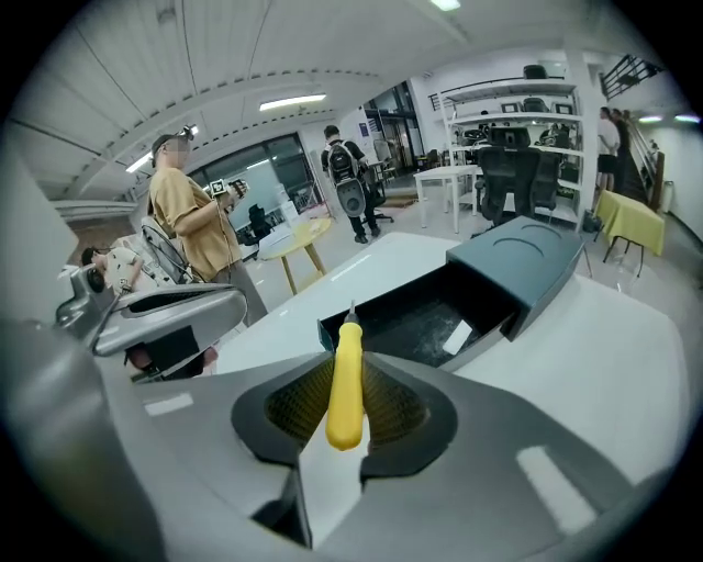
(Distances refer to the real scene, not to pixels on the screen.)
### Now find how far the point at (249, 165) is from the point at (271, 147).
0.74m

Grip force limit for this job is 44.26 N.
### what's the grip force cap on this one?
The grip force cap is 44.26 N.

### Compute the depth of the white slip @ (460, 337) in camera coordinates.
0.19m

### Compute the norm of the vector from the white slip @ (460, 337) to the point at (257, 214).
4.40m

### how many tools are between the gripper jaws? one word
One

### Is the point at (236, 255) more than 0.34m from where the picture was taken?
yes

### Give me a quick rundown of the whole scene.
A gripper has a yellow-handled screwdriver between its jaws, in front of an open dark drawer in a blue-grey case on a white table. Behind it is a bright workspace with shelves, office chairs and small tables. Several people are around, including a man in a tan shirt and cap on the left and someone wearing a backpack further back.

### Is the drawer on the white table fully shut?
No, it's open.

